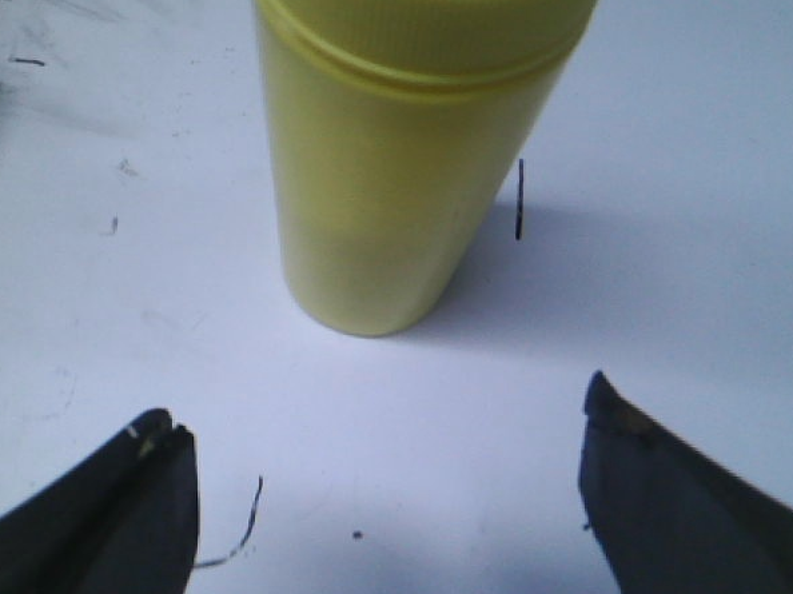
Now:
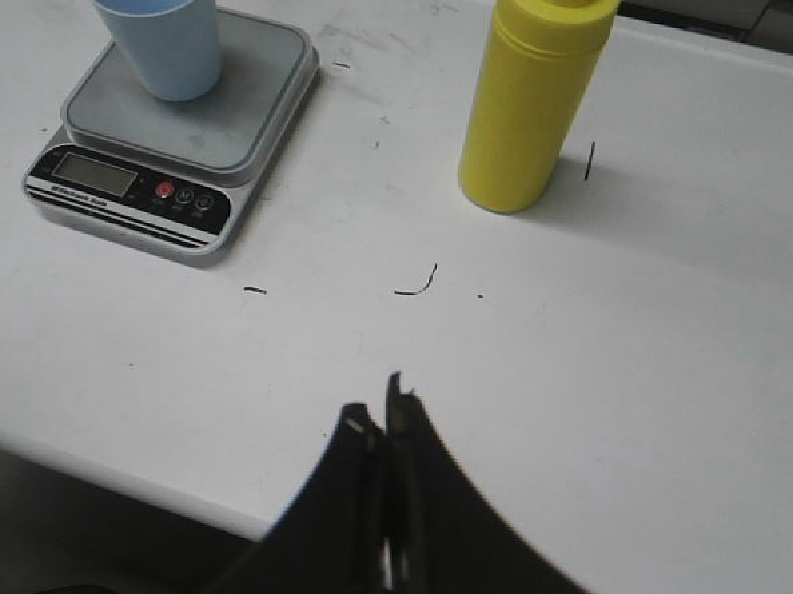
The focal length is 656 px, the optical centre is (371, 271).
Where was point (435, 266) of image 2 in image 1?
[262, 482]
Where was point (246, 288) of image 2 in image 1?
out of view
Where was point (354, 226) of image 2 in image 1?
[79, 424]
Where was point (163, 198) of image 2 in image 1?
out of view
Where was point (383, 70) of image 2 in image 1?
[115, 61]
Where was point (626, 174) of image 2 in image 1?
[580, 212]
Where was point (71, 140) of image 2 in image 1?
out of view
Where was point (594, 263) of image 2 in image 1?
[559, 410]
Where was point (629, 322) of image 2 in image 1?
hidden
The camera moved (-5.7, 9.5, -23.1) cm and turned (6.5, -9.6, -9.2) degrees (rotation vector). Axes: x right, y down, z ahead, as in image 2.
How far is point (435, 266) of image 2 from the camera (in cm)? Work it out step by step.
In image 1: (262, 482)
Lens distortion: small
Corrected for the turn = (262, 482) rotated by (-6.5, 9.6, 9.2) degrees = (331, 550)
Disparity in y = 550 - 266 = 284 px
Pixels from centre = 550 - 271 = 279 px
Depth = (focal length * move down - pixels from centre * move ahead) / disparity = (656 * 9.5 - 279 * (-23.1)) / 284 = (6232 - (-6444.9)) / 284 = 12676.9 / 284 = 44.6 cm
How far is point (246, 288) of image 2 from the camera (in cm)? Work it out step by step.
In image 1: out of view, so can't triangulate
Depth ≈ 43.3 cm
